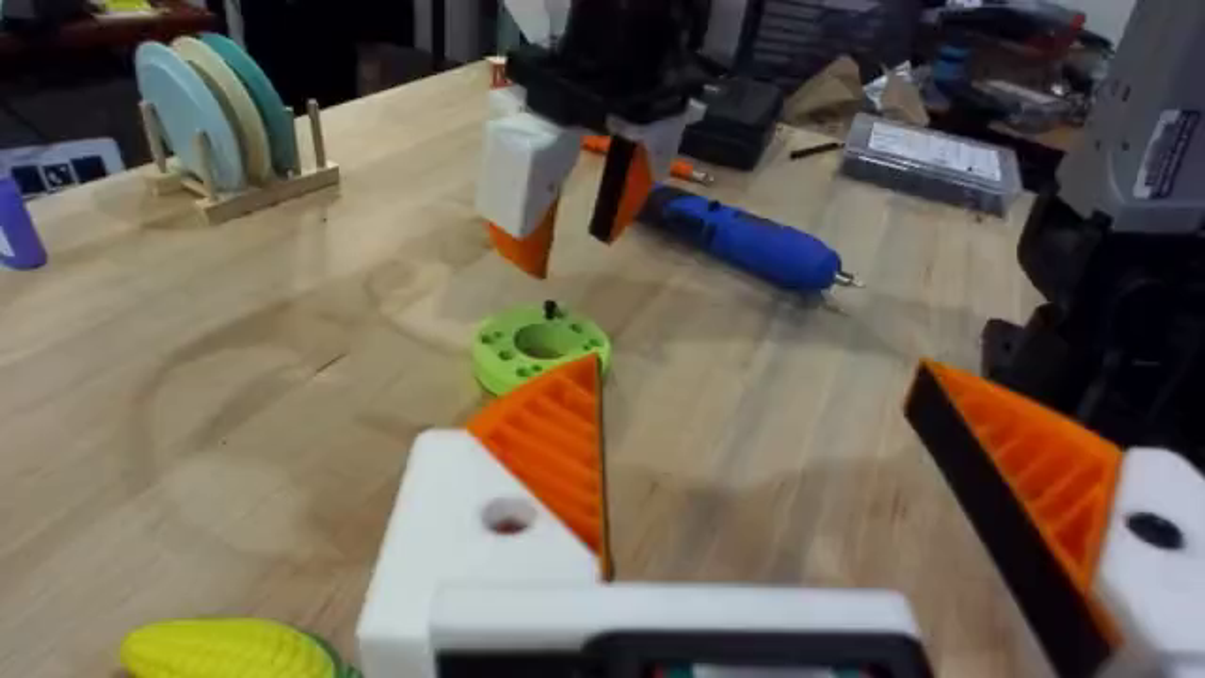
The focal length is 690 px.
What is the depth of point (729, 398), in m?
0.45
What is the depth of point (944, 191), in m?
0.81
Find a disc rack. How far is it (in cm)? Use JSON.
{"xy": [273, 193], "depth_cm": 56.9}
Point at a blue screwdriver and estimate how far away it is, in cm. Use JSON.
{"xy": [744, 236], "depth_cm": 56.4}
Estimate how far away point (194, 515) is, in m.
0.33
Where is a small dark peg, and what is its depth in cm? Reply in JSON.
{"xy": [550, 309], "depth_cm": 45.5}
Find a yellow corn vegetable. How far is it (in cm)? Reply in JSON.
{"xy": [228, 650], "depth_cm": 24.7}
